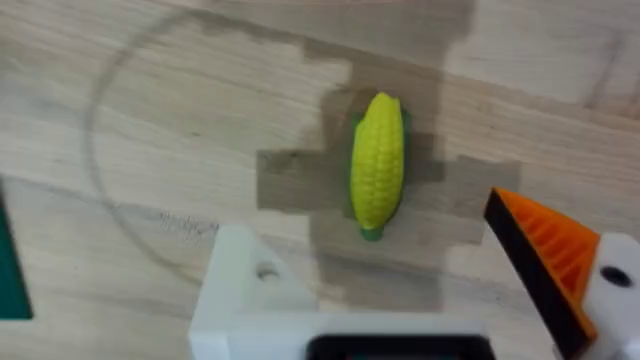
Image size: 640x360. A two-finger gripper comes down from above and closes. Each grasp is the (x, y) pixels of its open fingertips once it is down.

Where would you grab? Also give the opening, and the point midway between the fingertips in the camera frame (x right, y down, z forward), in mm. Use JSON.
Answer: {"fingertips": [[333, 168], [413, 167]], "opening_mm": 54, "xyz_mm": [38, -10, 245]}

